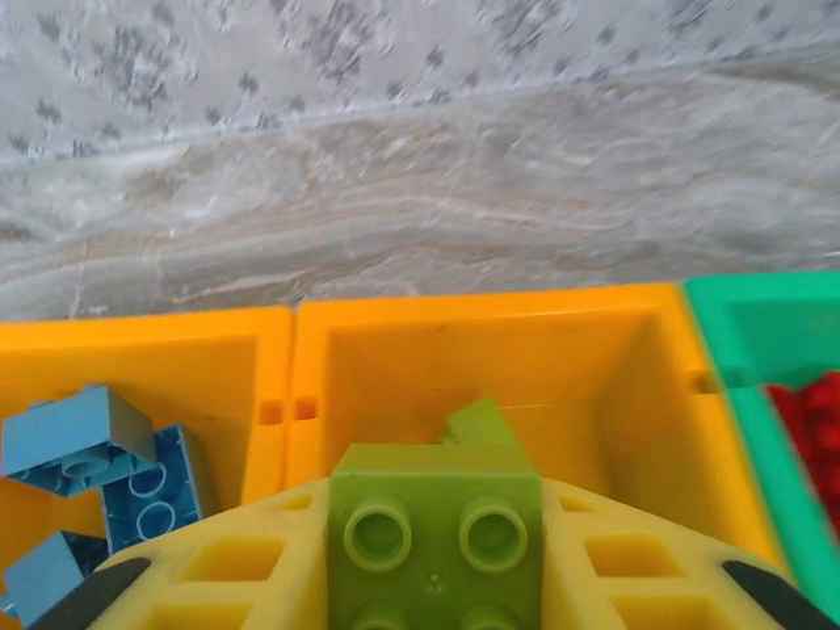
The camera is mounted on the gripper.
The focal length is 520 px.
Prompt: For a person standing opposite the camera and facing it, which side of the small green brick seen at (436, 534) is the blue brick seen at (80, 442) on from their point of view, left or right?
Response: Right.

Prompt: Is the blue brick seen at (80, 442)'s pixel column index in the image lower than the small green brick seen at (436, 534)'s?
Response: Yes.

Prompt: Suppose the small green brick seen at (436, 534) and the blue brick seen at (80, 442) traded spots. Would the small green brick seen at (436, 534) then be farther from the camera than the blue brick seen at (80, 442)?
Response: Yes.

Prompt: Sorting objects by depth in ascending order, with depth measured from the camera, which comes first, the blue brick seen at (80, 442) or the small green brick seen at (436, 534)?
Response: The small green brick.

